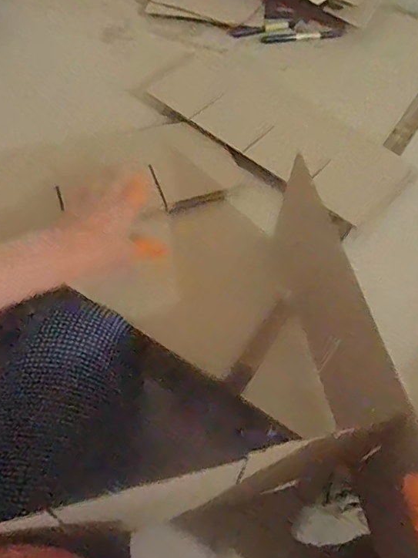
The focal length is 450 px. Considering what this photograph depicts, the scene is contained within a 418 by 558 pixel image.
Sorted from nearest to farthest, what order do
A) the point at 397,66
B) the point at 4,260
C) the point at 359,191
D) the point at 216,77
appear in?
the point at 4,260
the point at 359,191
the point at 216,77
the point at 397,66

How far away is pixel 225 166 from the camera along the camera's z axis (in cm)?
59.0

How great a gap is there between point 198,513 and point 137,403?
114 millimetres

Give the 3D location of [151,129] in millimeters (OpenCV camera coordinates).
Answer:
(-77, -201, 612)

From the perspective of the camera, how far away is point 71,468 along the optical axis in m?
0.404

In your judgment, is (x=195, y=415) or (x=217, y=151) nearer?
(x=195, y=415)

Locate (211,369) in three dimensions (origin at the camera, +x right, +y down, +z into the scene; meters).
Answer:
(0.002, 0.092, 0.454)

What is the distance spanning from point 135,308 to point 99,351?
0.186 feet

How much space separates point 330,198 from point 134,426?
357 mm

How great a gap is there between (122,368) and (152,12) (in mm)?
630

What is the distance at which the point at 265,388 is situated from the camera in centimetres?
44.6

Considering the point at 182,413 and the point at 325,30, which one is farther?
the point at 325,30

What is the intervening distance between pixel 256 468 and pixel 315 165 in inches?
14.80

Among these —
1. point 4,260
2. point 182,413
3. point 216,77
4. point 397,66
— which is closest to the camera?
point 4,260

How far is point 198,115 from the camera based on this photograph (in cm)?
62.1

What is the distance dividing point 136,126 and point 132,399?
1.222 feet

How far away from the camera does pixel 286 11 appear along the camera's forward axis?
0.781m

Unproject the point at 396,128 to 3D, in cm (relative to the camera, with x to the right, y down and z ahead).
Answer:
(28.4, -22.8, 67.6)

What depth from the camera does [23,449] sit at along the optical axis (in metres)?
0.389

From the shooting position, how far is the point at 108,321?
1.419ft

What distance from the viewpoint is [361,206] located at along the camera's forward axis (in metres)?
0.564

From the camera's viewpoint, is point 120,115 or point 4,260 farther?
point 120,115

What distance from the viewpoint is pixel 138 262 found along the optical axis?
18.73 inches
